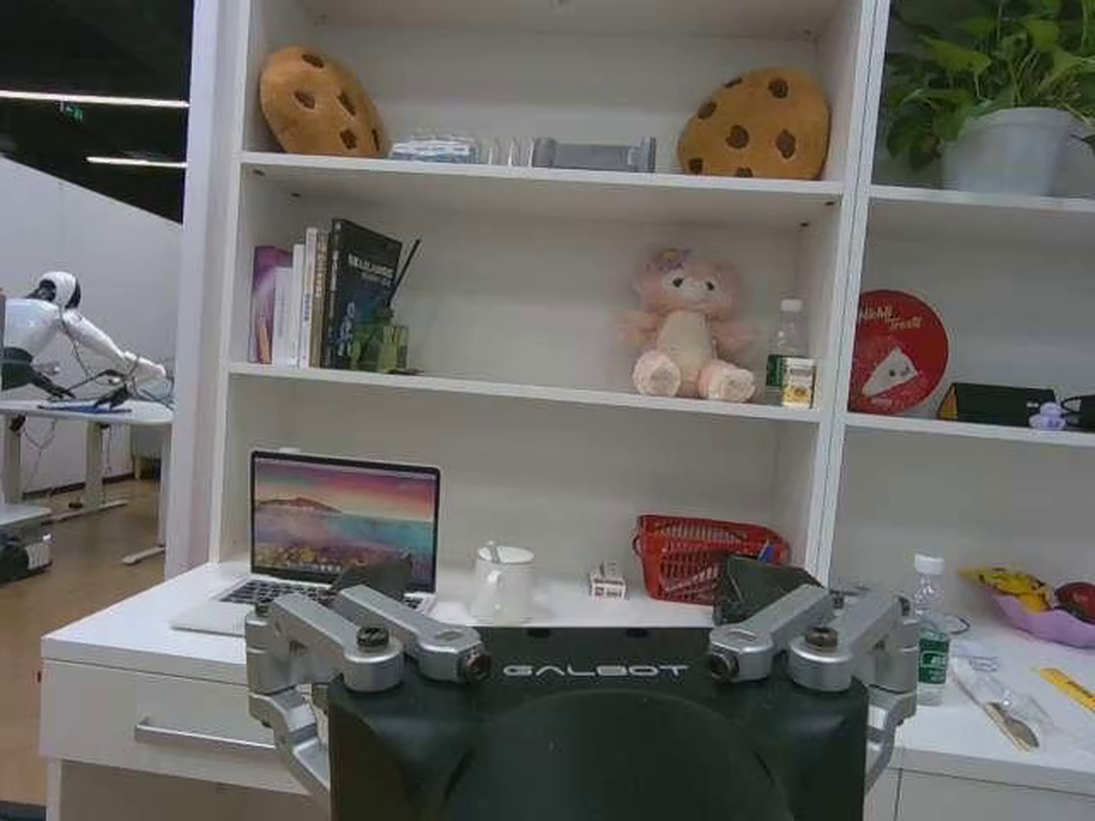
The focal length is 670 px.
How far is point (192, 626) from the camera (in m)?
0.844
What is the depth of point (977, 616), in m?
1.189
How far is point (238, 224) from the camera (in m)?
1.105
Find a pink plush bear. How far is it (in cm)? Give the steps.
Pixel: (686, 332)
Edge pixels: (625, 324), (739, 324)
Span in pixels = 739 - 625 = 114 px
True span ≈ 20.0 cm
Distance from the camera = focal length × true span / span in pixels = 670 × 20.0 / 114 = 117.5 cm
